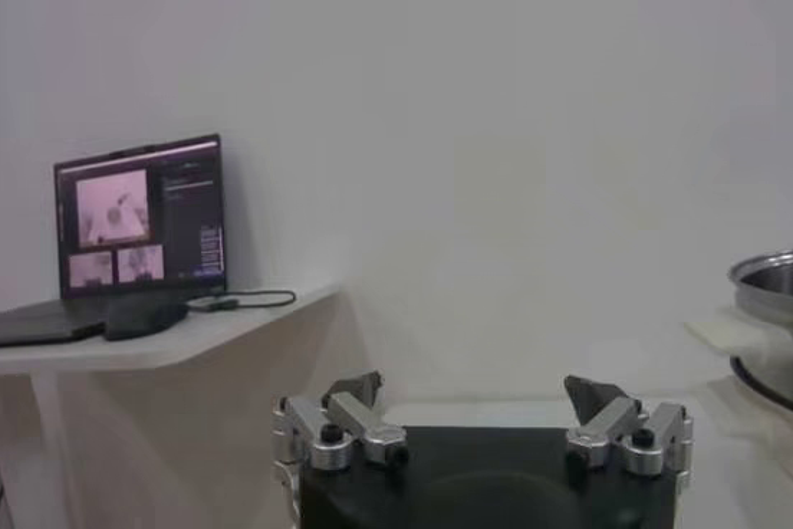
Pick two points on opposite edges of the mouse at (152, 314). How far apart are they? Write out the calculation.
Actual span ≈ 8.7 cm
Endpoints: (106, 323), (188, 308)
Span in pixels = √((188 - 106)² + (323 - 308)²) = 83 px
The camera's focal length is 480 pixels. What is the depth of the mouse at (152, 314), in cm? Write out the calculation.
Distance from the camera = focal length × actual span / span in pixels = 480 × 8.7 / 83 = 50.3 cm
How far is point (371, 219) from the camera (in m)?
0.72
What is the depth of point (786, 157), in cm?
59.8
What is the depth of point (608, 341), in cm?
66.1
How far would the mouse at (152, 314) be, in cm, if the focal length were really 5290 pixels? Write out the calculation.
Distance from the camera = focal length × actual span / span in pixels = 5290 × 8.7 / 83 = 554.5 cm
